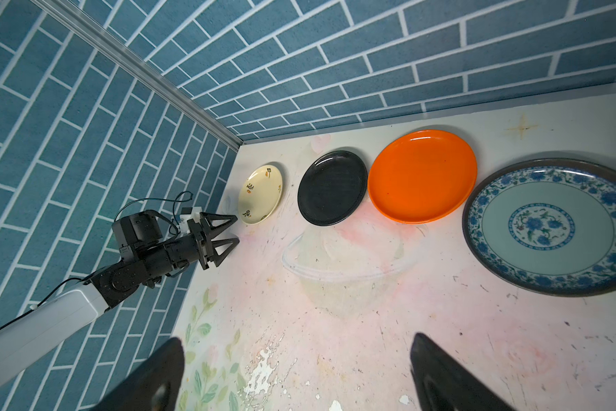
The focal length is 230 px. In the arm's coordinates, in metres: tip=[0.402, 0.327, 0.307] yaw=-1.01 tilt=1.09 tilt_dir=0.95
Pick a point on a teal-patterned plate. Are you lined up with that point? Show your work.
Teal-patterned plate: at (539, 213)
Going straight down, the gripper lands at: (420, 347)
Offset right in the picture: about 0.164 m
Offset up in the picture: about 0.133 m
Picture right, in the arm's axes = (cos(yaw), sin(yaw)) = (cos(-1.01), sin(-1.01)) = (0.532, -0.847)
Picture up, in the arm's axes = (-sin(yaw), cos(yaw)) = (0.847, 0.532)
Move = offset right * picture right + offset up * picture up = 0.164 * (0.532, -0.847) + 0.133 * (0.847, 0.532) = (0.200, -0.068) m
New position = tip + move = (0.402, 0.327) + (0.200, -0.068) = (0.602, 0.259) m
Length of the move = sqrt(0.200^2 + (-0.068)^2) = 0.211 m
Lined up (within 0.02 m)? 0.211 >= 0.02, so no
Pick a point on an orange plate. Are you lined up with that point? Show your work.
Orange plate: at (423, 172)
Going straight down, the gripper lands at: (420, 347)
Offset right in the picture: about 0.063 m
Offset up in the picture: about 0.231 m
Picture right, in the arm's axes = (cos(yaw), sin(yaw)) = (cos(-1.01), sin(-1.01)) = (0.532, -0.847)
Picture up, in the arm's axes = (-sin(yaw), cos(yaw)) = (0.847, 0.532)
Move = offset right * picture right + offset up * picture up = 0.063 * (0.532, -0.847) + 0.231 * (0.847, 0.532) = (0.229, 0.070) m
New position = tip + move = (0.402, 0.327) + (0.229, 0.070) = (0.631, 0.397) m
Length of the move = sqrt(0.229^2 + 0.070^2) = 0.239 m
Lined up (within 0.02 m)? 0.239 >= 0.02, so no
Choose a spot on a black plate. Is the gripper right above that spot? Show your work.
Black plate: at (334, 182)
Going straight down, the gripper lands at: (420, 347)
Offset right in the picture: about -0.088 m
Offset up in the picture: about 0.272 m
Picture right, in the arm's axes = (cos(yaw), sin(yaw)) = (cos(-1.01), sin(-1.01)) = (0.532, -0.847)
Picture up, in the arm's axes = (-sin(yaw), cos(yaw)) = (0.847, 0.532)
Move = offset right * picture right + offset up * picture up = -0.088 * (0.532, -0.847) + 0.272 * (0.847, 0.532) = (0.184, 0.219) m
New position = tip + move = (0.402, 0.327) + (0.184, 0.219) = (0.586, 0.546) m
Length of the move = sqrt(0.184^2 + 0.219^2) = 0.286 m
Lined up (within 0.02 m)? 0.286 >= 0.02, so no
